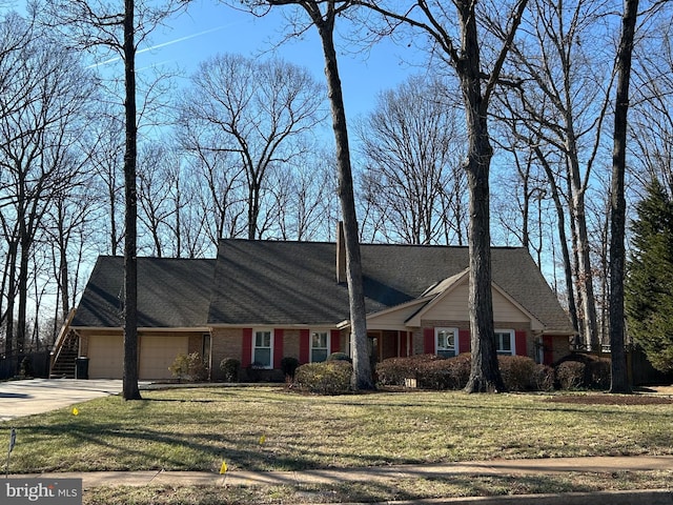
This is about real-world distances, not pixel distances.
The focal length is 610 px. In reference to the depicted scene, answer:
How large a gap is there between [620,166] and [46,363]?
27.5 meters

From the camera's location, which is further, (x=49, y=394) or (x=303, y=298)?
(x=303, y=298)

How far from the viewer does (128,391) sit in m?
14.4

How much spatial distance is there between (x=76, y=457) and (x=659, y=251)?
22.3m

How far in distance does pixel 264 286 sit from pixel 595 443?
2043cm

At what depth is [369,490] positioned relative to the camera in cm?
630

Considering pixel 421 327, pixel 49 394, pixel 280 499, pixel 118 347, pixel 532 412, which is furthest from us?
pixel 118 347

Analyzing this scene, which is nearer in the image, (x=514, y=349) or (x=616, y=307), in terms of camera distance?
(x=616, y=307)

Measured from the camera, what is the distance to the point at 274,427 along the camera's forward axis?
985 centimetres

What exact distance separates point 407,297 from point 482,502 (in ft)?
67.4

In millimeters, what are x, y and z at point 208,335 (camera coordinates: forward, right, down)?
(28188, -5874, 3795)

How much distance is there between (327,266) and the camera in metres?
29.6

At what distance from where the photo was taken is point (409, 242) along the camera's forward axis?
41438mm

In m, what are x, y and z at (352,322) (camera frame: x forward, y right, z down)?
(16.66, 0.44, 1.90)

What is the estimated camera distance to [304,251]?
3053 cm

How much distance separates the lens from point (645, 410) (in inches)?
438

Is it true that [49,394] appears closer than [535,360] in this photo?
Yes

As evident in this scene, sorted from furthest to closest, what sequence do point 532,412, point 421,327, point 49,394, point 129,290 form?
1. point 421,327
2. point 49,394
3. point 129,290
4. point 532,412

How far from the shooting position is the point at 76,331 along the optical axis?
2753 cm

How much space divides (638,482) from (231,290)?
22047mm

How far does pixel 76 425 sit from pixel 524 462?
7.12 meters

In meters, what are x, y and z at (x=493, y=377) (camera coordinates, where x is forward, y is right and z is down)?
(14.74, 3.78, 3.00)

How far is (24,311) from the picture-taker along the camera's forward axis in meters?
35.7
